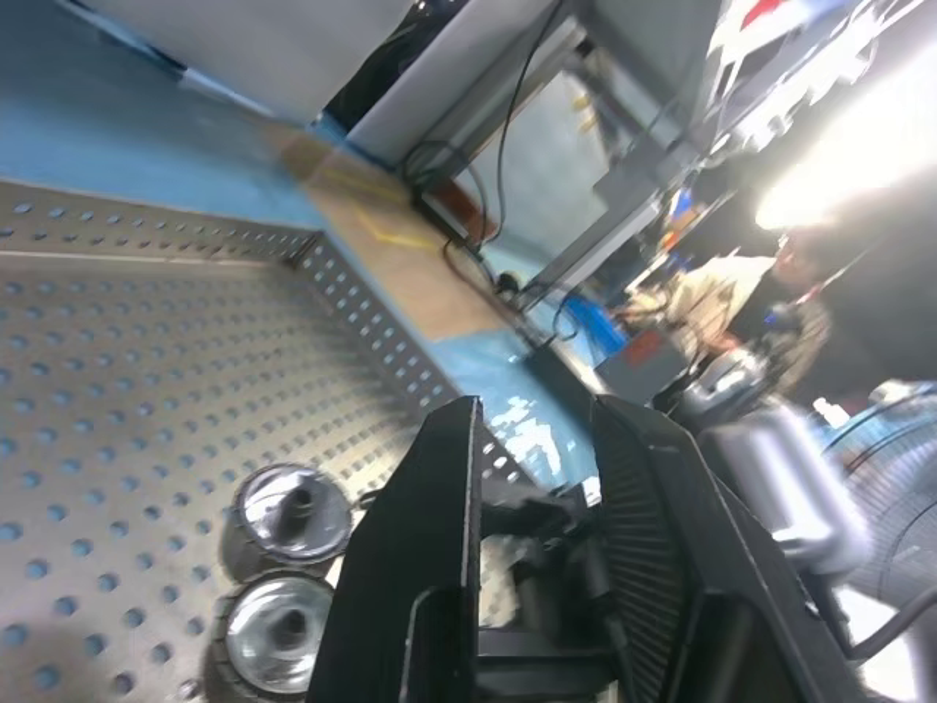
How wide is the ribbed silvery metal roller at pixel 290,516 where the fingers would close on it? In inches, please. 1.5 inches
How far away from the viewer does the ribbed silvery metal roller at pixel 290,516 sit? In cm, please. 18.1 centimetres
